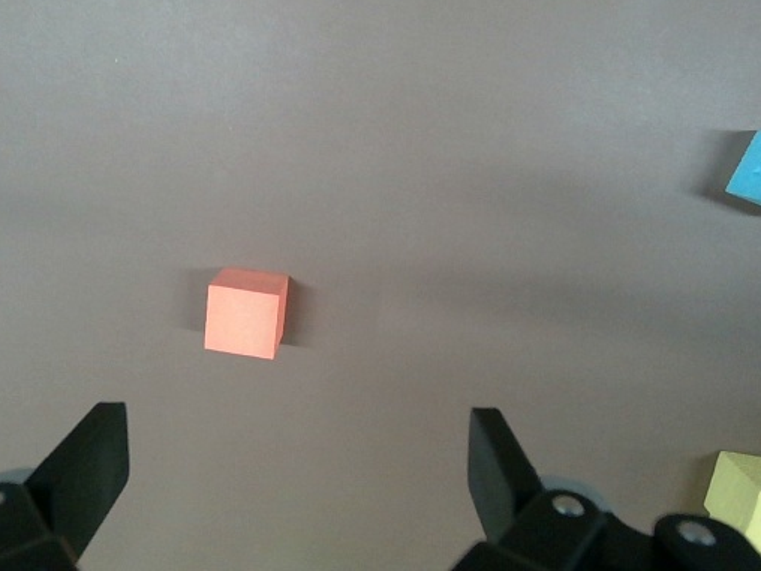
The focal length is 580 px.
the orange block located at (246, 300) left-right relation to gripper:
left
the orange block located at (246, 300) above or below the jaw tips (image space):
above
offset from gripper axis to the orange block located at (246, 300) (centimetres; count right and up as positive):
[-6.7, -3.8]
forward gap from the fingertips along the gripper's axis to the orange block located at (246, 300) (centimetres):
33.3
